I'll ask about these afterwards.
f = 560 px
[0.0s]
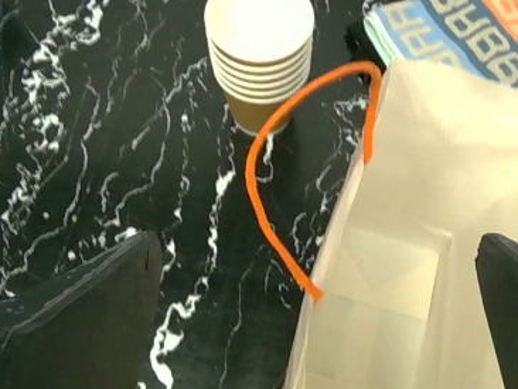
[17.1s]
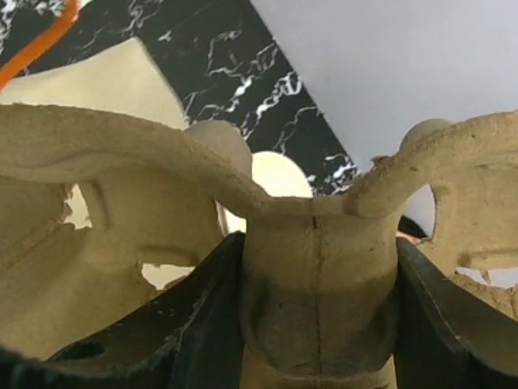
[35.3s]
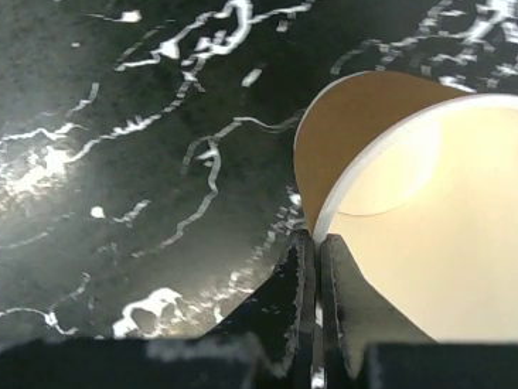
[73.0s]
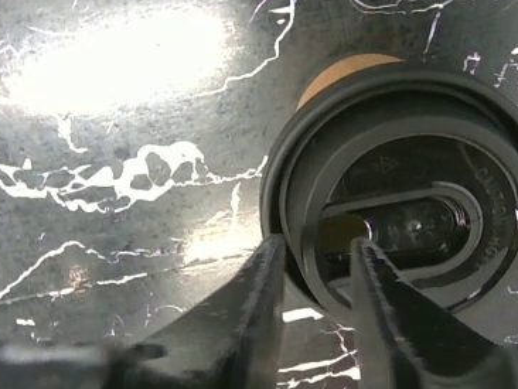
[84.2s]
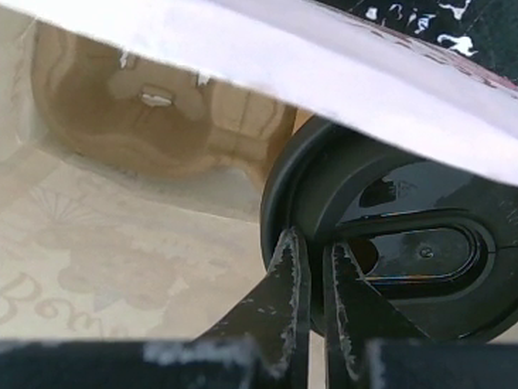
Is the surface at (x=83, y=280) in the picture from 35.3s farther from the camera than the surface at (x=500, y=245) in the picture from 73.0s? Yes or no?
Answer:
yes
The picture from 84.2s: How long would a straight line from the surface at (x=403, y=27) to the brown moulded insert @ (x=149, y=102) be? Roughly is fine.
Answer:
~15 cm
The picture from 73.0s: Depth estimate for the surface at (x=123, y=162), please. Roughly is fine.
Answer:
~26 cm
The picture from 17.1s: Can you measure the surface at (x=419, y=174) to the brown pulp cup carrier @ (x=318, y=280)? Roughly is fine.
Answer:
~3 cm
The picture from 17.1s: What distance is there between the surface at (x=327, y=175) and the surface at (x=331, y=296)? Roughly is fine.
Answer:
~59 cm
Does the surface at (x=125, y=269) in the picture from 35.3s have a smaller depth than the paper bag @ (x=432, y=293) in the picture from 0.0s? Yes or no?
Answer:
yes
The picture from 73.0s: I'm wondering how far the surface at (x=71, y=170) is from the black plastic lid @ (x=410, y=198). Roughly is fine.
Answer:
~17 cm
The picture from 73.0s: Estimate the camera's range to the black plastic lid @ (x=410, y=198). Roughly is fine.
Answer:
~15 cm
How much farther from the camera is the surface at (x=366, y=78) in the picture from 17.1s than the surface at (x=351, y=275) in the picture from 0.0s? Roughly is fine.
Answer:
11 cm
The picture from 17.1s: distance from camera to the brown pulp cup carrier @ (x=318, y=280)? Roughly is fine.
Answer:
~12 cm
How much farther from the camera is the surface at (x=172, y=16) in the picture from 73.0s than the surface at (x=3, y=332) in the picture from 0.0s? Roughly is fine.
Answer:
14 cm
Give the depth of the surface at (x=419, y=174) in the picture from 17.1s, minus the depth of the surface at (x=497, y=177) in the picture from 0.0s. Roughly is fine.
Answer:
-24 cm
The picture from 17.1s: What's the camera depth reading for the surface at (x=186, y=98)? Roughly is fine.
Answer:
~58 cm
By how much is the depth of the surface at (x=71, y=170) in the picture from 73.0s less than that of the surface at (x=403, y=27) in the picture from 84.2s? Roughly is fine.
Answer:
4 cm
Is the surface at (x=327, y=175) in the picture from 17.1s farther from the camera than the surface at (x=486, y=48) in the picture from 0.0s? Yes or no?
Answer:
yes
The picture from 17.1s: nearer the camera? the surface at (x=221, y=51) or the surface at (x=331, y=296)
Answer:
the surface at (x=331, y=296)
